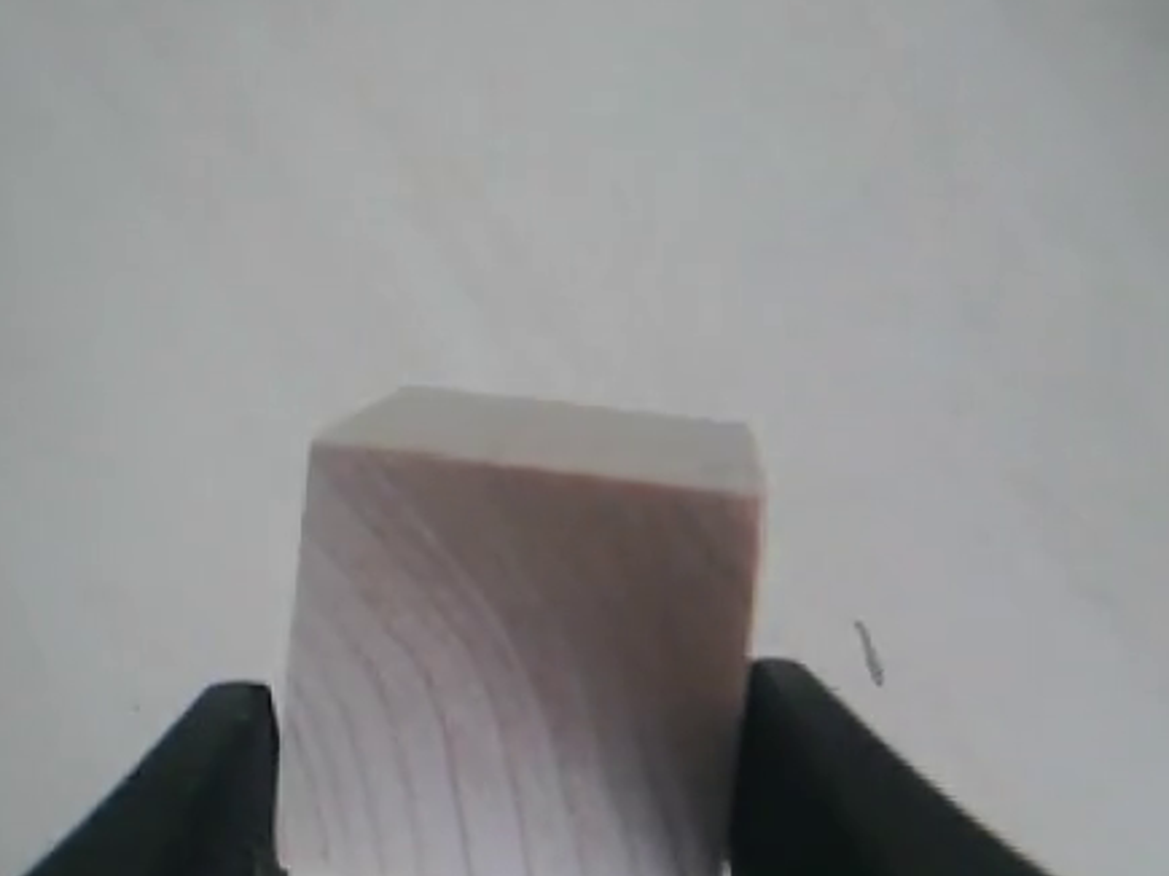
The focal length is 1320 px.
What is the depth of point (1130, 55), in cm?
24.7
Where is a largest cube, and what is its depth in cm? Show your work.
Location: (517, 673)
Edge pixels: (294, 632), (745, 681)
Apparent size = sqrt((745 - 294)^2 + (681 - 632)^2) = 454 px
Actual size ≈ 3.9 cm
Distance from the camera = focal length * actual size / apparent size = 1320 * 3.9 / 454 = 11.3 cm
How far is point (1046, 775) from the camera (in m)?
0.267
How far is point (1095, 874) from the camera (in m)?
0.266
